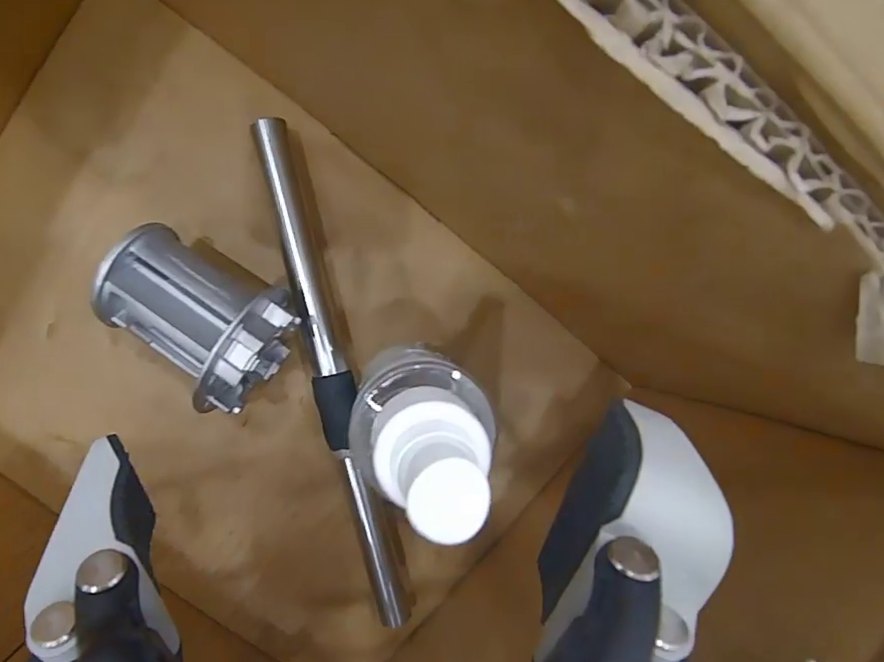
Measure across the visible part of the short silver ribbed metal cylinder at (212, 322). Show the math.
Real size ≈ 7.5 cm
Edges: (123, 240), (270, 375)
Apparent size = √((270 − 123)² + (375 − 240)²) = 200 px
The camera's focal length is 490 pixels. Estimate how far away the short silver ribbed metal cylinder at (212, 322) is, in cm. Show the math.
Distance = focal length × real size / apparent size = 490 × 7.5 / 200 = 18.4 cm
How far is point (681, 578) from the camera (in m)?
0.074
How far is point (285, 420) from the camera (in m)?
0.225
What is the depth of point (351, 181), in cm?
20.6
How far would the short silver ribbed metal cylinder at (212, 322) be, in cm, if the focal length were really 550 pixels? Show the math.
Distance = focal length × real size / apparent size = 550 × 7.5 / 200 = 20.6 cm
